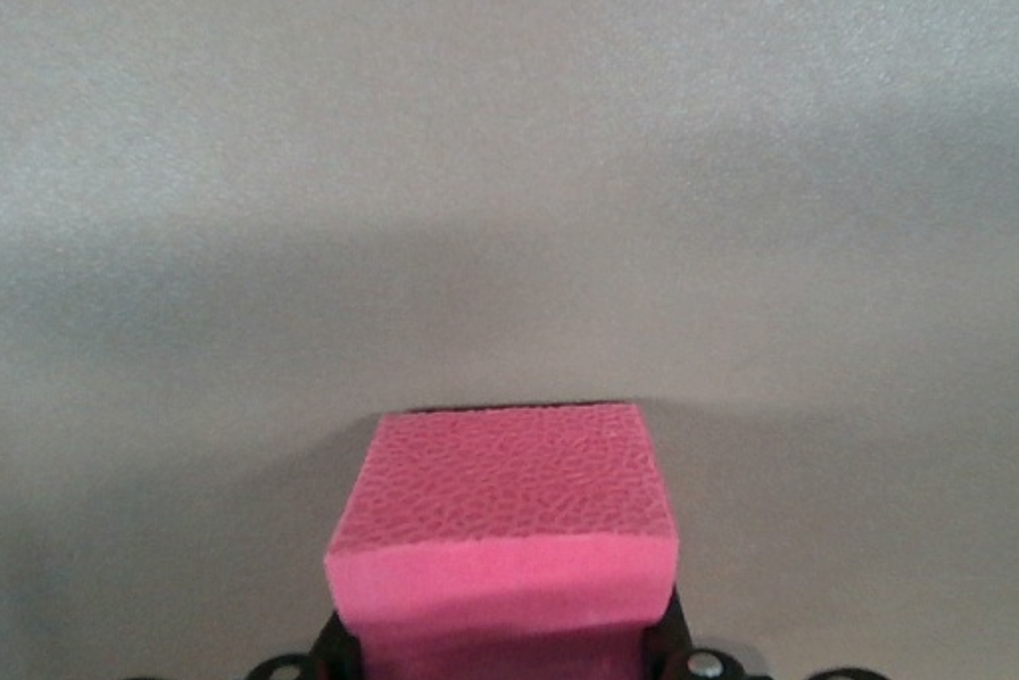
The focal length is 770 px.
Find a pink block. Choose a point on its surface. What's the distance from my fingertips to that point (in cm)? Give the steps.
Where the fingertips would meet: pixel (515, 593), depth: about 16.4 cm
Pink block: pixel (506, 544), depth: about 12.1 cm
Forward = object depth - fingertip depth = 12.1 - 16.4 = -4.3 cm
Right of the fingertips: about 0.1 cm
Down from the fingertips: about -2.4 cm
Total distance = sqrt(forward^2 + right^2 + down^2) = sqrt((-4.3)^2 + 0.1^2 + (-2.4)^2) = 4.9 cm
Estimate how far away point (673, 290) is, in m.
0.18
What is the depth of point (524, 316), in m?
0.18
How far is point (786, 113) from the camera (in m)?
0.18
